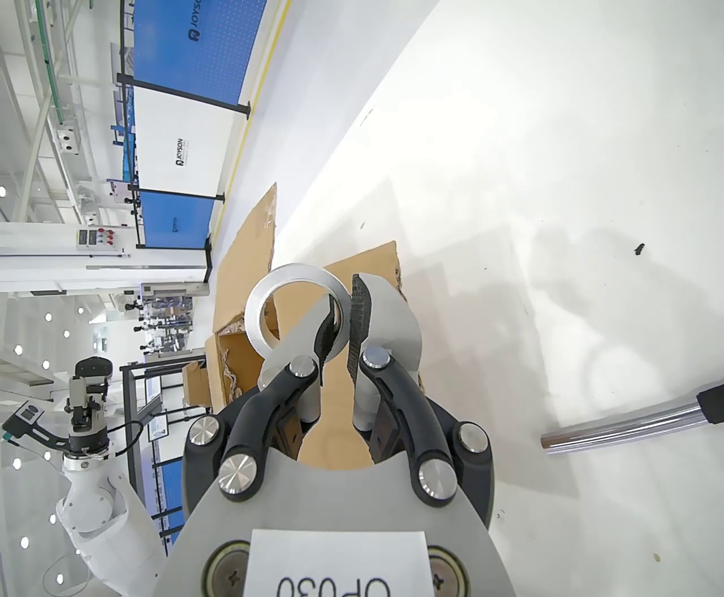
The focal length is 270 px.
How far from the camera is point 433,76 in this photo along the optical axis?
287mm

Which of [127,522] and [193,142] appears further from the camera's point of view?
[193,142]

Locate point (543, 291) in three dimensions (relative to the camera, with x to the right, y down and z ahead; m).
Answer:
(0.155, 0.004, 0.212)

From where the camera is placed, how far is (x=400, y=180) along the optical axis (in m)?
0.337

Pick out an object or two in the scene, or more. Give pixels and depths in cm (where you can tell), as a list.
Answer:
- flat metal ring (265, 305)
- rod (628, 423): 16.4 cm

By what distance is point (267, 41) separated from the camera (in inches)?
89.67

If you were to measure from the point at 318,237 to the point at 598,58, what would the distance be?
1.391 ft

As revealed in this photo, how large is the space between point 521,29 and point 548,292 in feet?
0.737

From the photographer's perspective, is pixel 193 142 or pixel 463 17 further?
pixel 193 142

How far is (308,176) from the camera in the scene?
192.2 cm

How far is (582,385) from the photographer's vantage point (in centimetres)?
19.1

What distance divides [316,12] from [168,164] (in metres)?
2.275

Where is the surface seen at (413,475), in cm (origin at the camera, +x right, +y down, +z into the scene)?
(1.4, 4.3, 6.0)

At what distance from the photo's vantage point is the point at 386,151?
0.356m

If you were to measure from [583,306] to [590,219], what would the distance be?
0.208ft

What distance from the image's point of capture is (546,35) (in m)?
0.195

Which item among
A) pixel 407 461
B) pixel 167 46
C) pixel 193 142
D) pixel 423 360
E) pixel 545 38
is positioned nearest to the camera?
pixel 407 461

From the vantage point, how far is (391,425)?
0.251 ft
